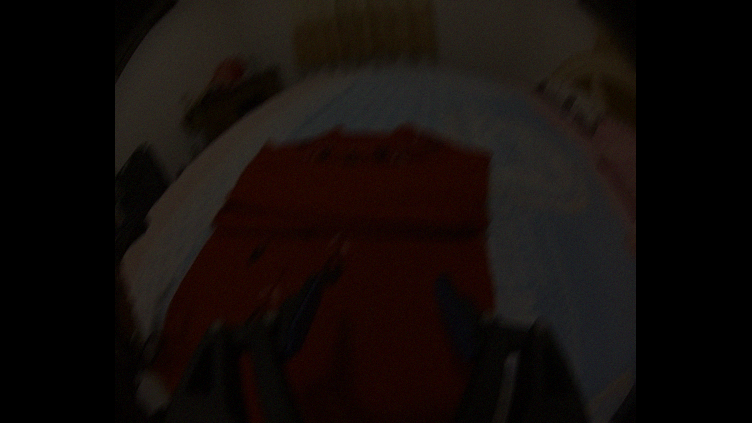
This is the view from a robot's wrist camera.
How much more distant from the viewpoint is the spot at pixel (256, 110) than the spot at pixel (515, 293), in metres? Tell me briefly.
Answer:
It's 0.608 metres deeper.
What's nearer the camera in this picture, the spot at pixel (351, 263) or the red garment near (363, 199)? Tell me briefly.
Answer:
the spot at pixel (351, 263)
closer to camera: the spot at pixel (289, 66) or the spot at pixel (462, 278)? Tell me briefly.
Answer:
Looks like the spot at pixel (462, 278).
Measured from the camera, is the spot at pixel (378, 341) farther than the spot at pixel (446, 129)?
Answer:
no
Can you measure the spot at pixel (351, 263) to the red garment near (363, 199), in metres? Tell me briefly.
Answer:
Approximately 0.074 metres.
